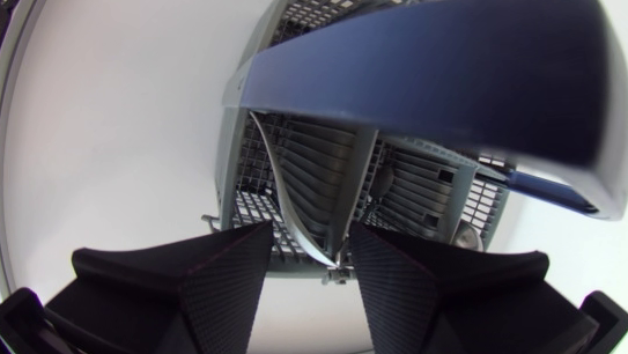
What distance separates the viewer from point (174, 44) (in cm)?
15.9

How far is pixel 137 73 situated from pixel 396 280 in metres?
0.207

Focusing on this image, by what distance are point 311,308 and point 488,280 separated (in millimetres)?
277

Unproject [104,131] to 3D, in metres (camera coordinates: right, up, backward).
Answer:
(-0.162, 0.032, -0.154)

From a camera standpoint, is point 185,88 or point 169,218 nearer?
point 185,88

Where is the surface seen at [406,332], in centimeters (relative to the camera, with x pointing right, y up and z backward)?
(2.7, -4.7, -6.5)

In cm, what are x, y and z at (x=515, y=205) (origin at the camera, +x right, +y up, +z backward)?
(46.3, -7.5, -47.5)

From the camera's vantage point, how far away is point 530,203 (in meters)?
0.491

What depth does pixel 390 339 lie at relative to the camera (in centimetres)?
7.8

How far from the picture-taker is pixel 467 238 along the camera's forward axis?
0.220 meters

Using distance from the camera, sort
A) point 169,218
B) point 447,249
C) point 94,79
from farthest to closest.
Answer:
point 169,218 → point 94,79 → point 447,249

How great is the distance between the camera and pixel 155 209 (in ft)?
0.615

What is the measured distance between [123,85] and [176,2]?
7.5 centimetres

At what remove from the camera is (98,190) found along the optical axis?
162 mm

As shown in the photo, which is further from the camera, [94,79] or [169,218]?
[169,218]

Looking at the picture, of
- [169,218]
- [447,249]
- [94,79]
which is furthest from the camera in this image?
[169,218]

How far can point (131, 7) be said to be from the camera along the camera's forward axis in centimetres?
13.4

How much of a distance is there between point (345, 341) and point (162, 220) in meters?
0.305

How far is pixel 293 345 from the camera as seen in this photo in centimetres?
29.3

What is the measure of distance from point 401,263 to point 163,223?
19.5 cm

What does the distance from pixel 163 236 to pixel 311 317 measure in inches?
7.77

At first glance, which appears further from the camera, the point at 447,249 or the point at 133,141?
the point at 133,141

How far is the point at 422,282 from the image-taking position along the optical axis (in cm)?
5.7
